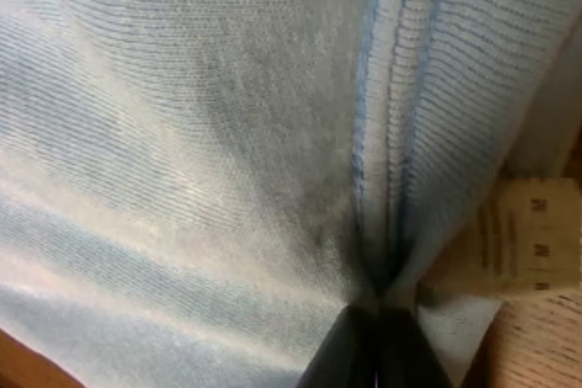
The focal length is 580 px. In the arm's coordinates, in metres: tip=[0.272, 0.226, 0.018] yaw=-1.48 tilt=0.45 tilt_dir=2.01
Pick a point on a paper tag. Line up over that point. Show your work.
Paper tag: at (511, 258)
Going straight down, the gripper lands at: (398, 291)
Error right in the image ≈ 0.017 m
Error up in the image ≈ 0.012 m
Image right, in the arm's axes = (cos(yaw), sin(yaw)) = (cos(-1.48), sin(-1.48)) = (0.091, -0.996)
Image up, in the arm's axes = (-sin(yaw), cos(yaw)) = (0.996, 0.091)
Move = error right × image right + error up × image up = 0.017 × (0.091, -0.996) + 0.012 × (0.996, 0.091) = (0.013, -0.016) m
Target = tip + move = (0.272, 0.226) + (0.013, -0.016) = (0.285, 0.210) m
Length of the move = √(0.013² + (-0.016)²) = 0.021 m
Lined up before moving (within 0.02 m)? 0.021 ≥ 0.02, so no
